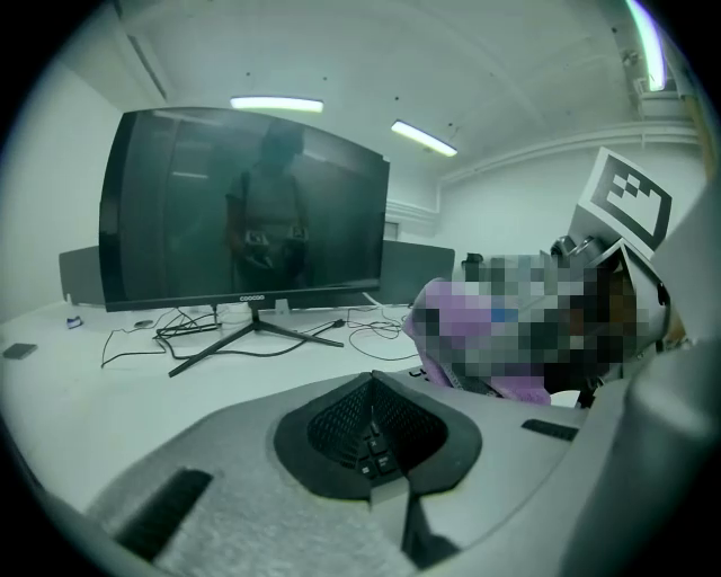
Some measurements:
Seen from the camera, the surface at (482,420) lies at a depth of 4.7 cm.
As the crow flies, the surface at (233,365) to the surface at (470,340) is 34.7 cm.
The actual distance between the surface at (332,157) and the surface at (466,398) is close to 43.0 cm.
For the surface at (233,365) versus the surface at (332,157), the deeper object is the surface at (332,157).
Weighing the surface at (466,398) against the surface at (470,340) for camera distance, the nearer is the surface at (466,398).
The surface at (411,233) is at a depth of 379.9 cm.
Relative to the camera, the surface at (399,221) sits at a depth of 366.2 cm.
